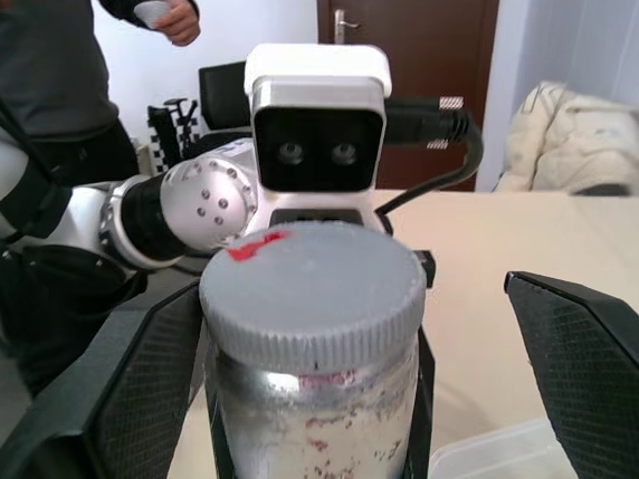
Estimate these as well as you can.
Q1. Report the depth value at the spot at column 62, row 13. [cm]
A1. 88.9 cm.

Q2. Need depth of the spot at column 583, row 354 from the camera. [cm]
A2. 7.2 cm.

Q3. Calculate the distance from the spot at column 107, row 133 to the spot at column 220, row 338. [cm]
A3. 100.7 cm.

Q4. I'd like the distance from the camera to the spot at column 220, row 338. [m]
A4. 0.081 m.

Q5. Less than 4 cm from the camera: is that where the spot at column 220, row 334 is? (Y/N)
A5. N.

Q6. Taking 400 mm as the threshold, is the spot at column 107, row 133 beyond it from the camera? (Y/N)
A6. Y.

